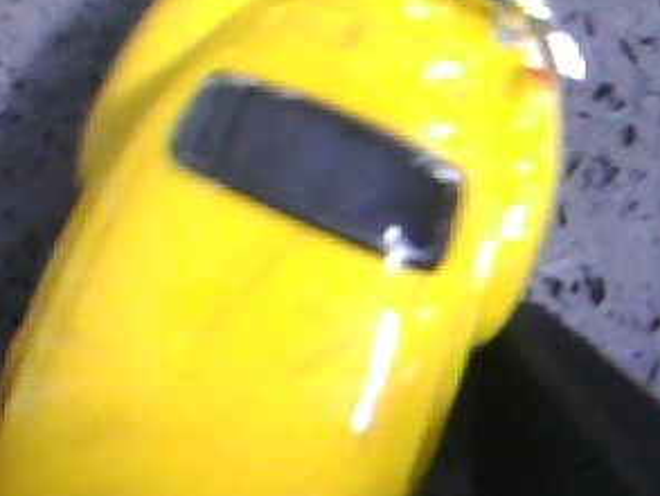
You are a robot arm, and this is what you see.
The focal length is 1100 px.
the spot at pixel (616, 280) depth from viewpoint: 5 inches
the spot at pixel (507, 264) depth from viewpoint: 4 inches
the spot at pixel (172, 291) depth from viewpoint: 4 inches
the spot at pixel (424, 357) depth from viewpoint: 4 inches
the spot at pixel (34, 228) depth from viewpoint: 6 inches
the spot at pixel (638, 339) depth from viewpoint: 6 inches
